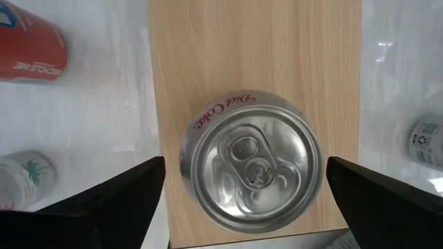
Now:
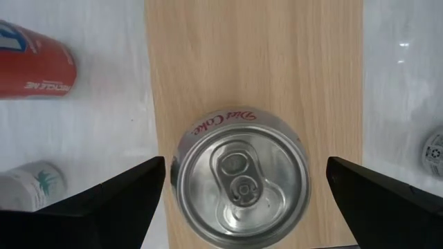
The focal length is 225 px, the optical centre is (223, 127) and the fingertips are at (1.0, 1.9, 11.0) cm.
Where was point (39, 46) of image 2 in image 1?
[29, 24]
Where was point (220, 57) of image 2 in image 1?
[224, 41]
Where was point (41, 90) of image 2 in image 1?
[31, 72]
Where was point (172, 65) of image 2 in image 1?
[174, 47]
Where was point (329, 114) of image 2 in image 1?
[328, 102]
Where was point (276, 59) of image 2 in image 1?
[279, 44]
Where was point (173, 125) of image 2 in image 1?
[175, 111]
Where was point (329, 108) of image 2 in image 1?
[329, 96]
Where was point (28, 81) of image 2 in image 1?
[18, 61]
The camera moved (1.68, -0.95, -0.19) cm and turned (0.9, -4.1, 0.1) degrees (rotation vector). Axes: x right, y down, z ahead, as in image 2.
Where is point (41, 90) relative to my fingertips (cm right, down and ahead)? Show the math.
Match in image 1: (31, 72)
Lens distortion: small
Corrected for the turn = (31, 72) rotated by (-0.9, 4.1, -0.1) degrees = (58, 79)
Disparity in x = 58 - 41 = 17 px
Pixels from centre = 58 - 223 = -165 px
Depth = (focal length · move right - pixels from centre · move ahead) / disparity = (225 · 1.68 - (-165) · (-0.19)) / 17 = (378 - 31.35) / 17 = 346.65 / 17 = 20.4 cm
Right of the camera ≈ -16.7 cm
Down from the camera ≈ -3.3 cm
From the fingertips = (right, down, depth) - fingertips = (-16.7, -3.3, 20.4) - (1.0, 1.9, 11.0) = (-17.7, -5.2, 9.4) cm
Would the fingertips close on that exact spot? no
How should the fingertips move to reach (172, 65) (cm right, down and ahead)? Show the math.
Match in image 1: (174, 47)
Lens distortion: small
Corrected for the turn = (174, 47) rotated by (-0.9, 4.1, -0.1) degrees = (191, 52)
Disparity in x = 191 - 172 = 19 px
Pixels from centre = 191 - 223 = -32 px
Depth = (focal length · move right - pixels from centre · move ahead) / disparity = (225 · 1.68 - (-32) · (-0.19)) / 19 = (378 - 6.08) / 19 = 371.92 / 19 = 19.6 cm
Right of the camera = (x - centre x) · depth / focal length = (172 - 223) · 19.6 / 225 = -4.4 cm
Down from the camera = (y - centre y) · depth / focal length = (65 - 127) · 19.6 / 225 = -5.4 cm
From the fingertips = (right, down, depth) - fingertips = (-4.4, -5.4, 19.6) - (1.0, 1.9, 11.0) = (-5.4, -7.3, 8.6) cm
Would the fingertips close on that exact spot? no
